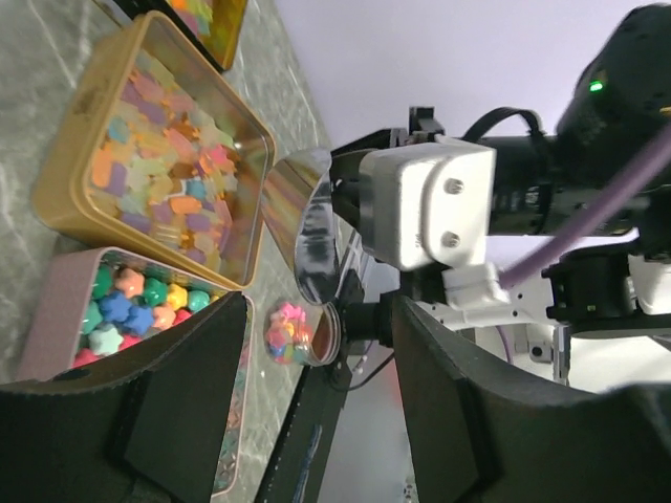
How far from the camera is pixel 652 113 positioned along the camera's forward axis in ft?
0.464

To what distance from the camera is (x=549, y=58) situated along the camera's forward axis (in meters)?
0.608

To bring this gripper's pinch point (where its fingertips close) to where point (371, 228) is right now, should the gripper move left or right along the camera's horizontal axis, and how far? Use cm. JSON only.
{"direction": "right", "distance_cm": 2.1}

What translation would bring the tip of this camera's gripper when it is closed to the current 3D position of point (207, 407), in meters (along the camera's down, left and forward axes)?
(0.022, 0.027, -0.042)

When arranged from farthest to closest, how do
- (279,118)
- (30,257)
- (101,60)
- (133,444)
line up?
(279,118) → (101,60) → (30,257) → (133,444)

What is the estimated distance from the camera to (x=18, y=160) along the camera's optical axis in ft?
0.891

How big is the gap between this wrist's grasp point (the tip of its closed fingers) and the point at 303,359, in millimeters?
407

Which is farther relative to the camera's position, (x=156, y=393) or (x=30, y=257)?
(x=30, y=257)

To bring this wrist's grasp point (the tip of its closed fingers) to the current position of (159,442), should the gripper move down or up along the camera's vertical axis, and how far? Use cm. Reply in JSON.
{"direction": "down", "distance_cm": 1.9}

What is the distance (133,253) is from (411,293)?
8.57 inches

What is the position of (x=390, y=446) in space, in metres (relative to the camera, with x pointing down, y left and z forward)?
(0.397, -0.116, 0.840)

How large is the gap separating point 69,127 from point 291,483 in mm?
461

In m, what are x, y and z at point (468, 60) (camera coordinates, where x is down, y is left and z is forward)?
(-0.304, -0.210, 0.639)

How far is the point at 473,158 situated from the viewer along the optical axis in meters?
0.141

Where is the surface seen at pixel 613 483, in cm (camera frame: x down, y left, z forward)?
(2.2, -2.6, 3.8)

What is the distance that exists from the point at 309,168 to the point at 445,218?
69 mm

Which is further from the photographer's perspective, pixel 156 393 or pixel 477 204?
pixel 477 204

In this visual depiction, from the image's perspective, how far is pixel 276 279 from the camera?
0.535 metres

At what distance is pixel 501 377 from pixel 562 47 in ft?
2.247

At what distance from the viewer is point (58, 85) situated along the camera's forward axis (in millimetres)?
301

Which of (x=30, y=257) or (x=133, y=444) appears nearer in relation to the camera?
(x=133, y=444)

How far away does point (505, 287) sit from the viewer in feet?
0.481

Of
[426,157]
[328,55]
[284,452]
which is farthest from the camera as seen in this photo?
[328,55]

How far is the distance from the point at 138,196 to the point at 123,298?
87 millimetres

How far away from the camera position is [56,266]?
0.278 meters

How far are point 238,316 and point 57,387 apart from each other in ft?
0.256

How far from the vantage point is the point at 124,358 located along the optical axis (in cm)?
8.5
